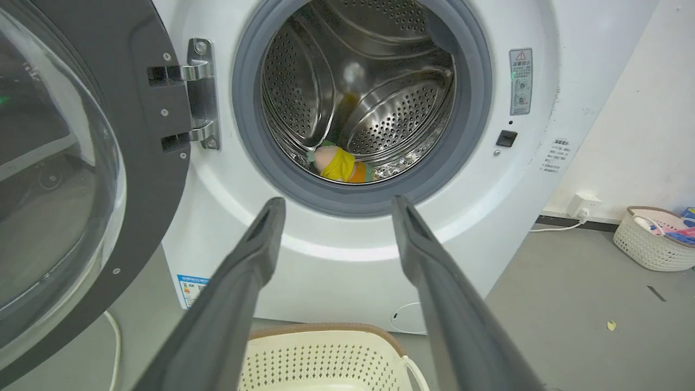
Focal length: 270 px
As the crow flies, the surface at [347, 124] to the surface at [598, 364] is 87 centimeters.
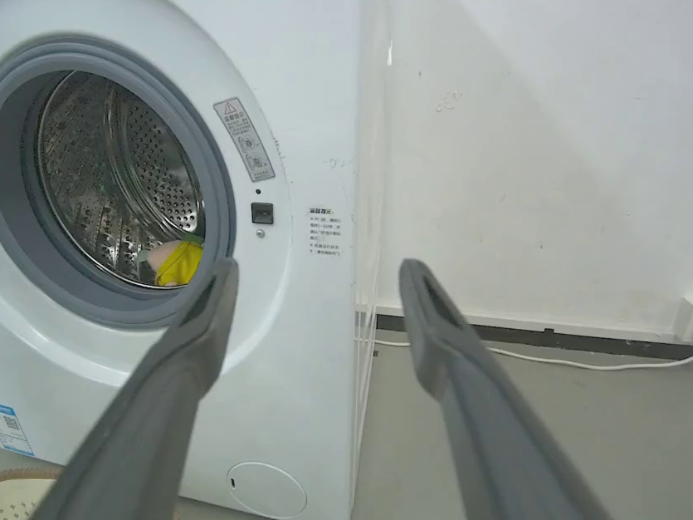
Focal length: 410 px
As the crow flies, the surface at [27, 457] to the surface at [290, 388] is 57 centimeters.
